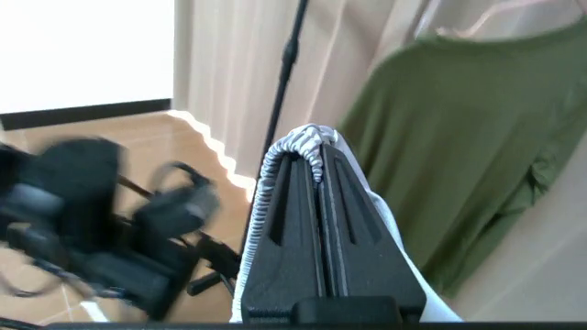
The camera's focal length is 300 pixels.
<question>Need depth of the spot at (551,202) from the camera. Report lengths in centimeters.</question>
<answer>About 58.9 centimeters.</answer>
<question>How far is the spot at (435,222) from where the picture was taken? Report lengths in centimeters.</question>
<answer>Maybe 54.4 centimeters.</answer>
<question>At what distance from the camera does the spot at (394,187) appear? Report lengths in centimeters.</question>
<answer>I'd estimate 49.7 centimeters.</answer>
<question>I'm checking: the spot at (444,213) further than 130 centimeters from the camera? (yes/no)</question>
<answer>No</answer>
